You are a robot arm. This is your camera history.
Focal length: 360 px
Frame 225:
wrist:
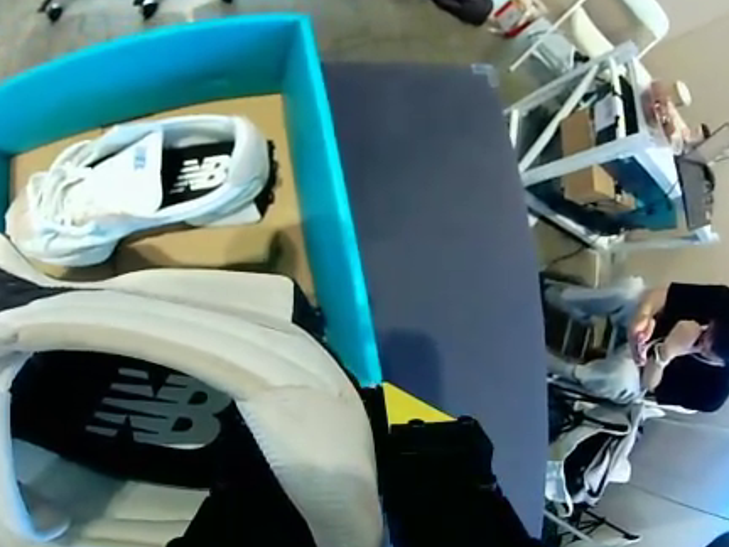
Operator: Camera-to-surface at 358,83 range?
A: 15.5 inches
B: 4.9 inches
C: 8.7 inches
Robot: A
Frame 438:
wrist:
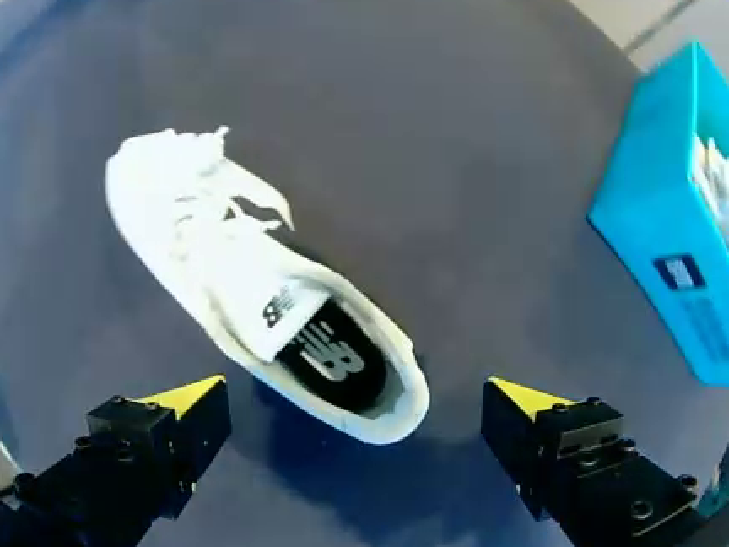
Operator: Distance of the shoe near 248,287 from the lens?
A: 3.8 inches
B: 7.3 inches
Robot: B
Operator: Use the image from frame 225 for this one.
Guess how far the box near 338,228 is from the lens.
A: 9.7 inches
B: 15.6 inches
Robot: A
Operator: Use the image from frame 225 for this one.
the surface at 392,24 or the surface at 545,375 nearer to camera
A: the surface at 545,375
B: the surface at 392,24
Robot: A
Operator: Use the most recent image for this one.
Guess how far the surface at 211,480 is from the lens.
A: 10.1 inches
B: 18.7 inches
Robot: A
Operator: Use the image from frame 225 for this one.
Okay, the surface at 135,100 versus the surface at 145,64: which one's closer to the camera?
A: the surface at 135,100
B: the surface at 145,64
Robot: B
